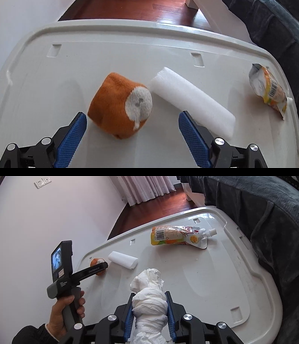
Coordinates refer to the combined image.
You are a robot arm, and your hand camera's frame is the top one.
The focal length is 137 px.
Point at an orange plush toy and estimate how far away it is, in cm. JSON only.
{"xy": [120, 106], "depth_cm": 10.7}
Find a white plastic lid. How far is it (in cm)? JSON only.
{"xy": [43, 76], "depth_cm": 15.9}
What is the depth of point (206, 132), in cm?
7.8
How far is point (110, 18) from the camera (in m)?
0.882
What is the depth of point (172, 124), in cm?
14.0
